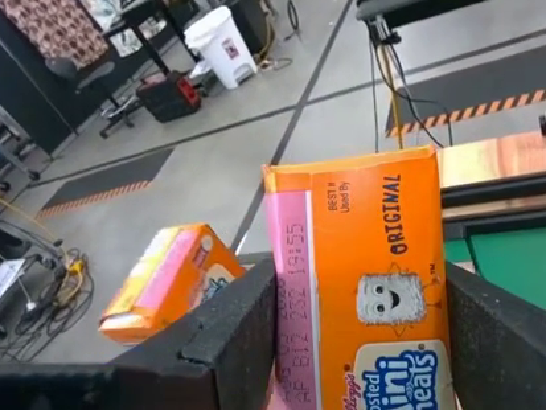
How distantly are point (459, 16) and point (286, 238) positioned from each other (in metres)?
3.33

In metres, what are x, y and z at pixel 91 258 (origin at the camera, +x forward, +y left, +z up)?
(2.870, 1.149, -0.343)

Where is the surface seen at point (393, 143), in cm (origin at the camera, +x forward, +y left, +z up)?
(218.3, -63.1, 32.1)

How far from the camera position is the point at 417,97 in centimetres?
239.2

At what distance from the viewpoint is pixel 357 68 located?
9.819ft

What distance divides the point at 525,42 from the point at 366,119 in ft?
3.22

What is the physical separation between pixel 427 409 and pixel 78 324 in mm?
2593

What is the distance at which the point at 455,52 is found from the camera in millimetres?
2546

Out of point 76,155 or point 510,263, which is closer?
point 510,263

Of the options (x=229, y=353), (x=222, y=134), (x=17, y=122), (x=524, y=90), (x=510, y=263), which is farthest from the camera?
(x=17, y=122)

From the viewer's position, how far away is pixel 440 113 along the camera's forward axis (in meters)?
2.18

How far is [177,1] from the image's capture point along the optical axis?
12.267ft

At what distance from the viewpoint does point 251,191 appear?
249.4cm

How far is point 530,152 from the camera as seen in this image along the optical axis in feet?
1.71

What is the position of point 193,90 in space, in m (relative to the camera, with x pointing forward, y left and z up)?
(3.847, 0.685, 1.006)

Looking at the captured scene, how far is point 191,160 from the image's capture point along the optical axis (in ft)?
10.60

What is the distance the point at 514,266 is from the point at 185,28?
411.5 centimetres

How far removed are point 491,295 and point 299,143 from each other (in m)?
2.58

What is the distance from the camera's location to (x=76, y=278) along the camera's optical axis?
277.1 cm

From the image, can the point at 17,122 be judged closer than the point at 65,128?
Yes

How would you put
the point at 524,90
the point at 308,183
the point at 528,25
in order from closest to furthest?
the point at 308,183 < the point at 524,90 < the point at 528,25

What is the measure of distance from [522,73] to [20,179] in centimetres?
472.4

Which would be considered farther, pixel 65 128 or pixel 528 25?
pixel 65 128
